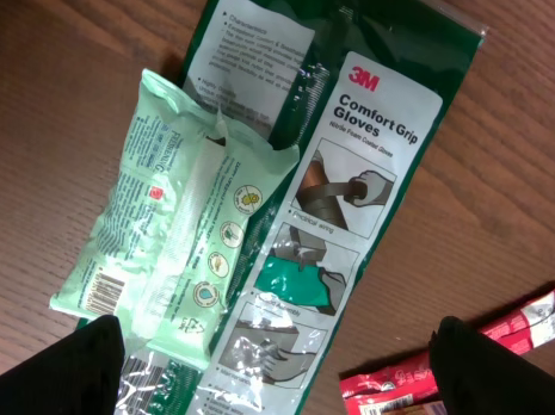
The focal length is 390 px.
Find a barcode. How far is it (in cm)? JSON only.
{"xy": [106, 290], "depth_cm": 18.2}
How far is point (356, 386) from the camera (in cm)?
23.3
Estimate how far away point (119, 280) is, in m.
0.181
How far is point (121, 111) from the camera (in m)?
0.202
